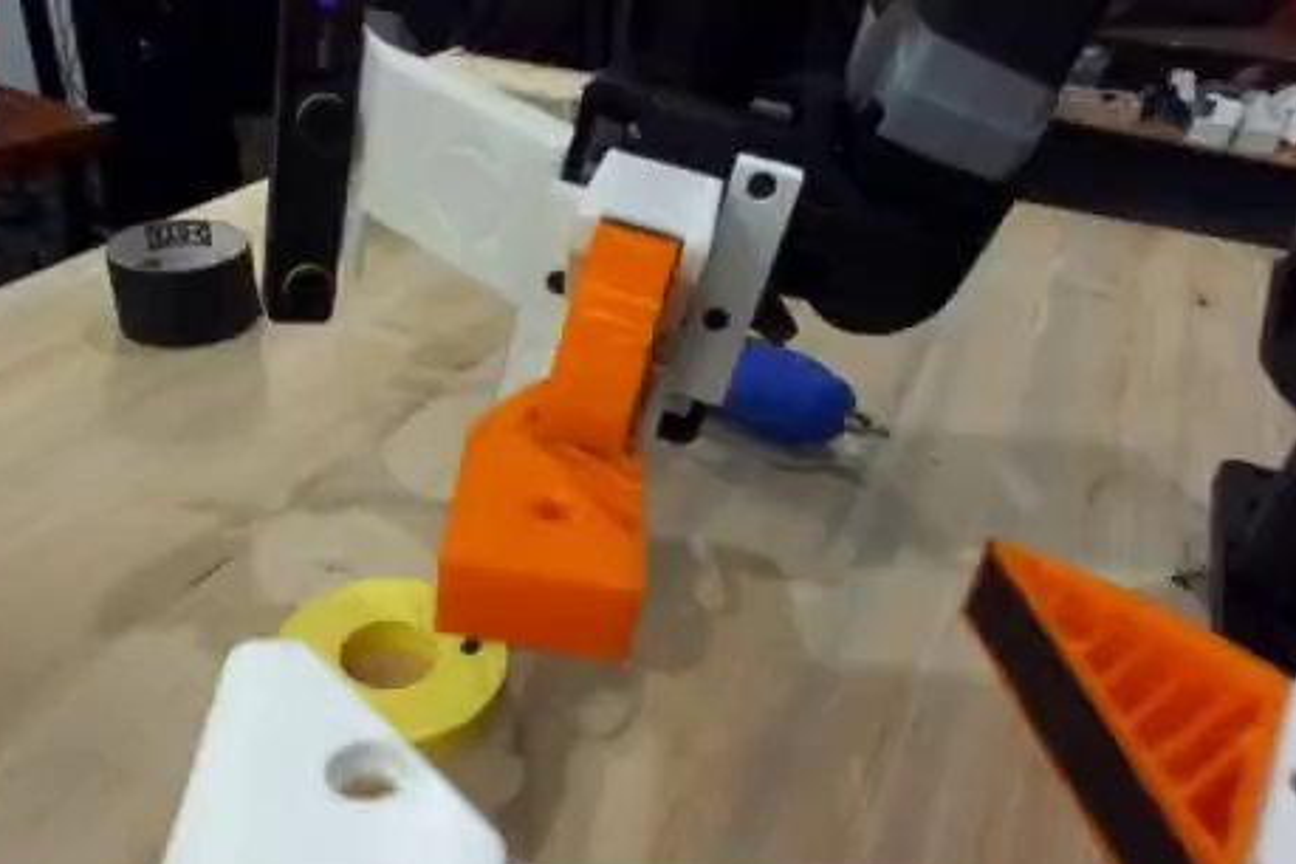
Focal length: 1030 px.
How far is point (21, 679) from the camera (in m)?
0.391
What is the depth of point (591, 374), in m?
0.211
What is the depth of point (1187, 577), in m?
0.463
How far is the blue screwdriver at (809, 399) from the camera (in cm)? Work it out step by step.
Actual span ~ 4.2 cm
Endpoints: (795, 444), (822, 364)
Span in pixels = sqrt((822 - 795)**2 + (444 - 364)**2) = 84 px
Distance = focal length * actual span / span in pixels = 1030 * 4.2 / 84 = 51.5 cm
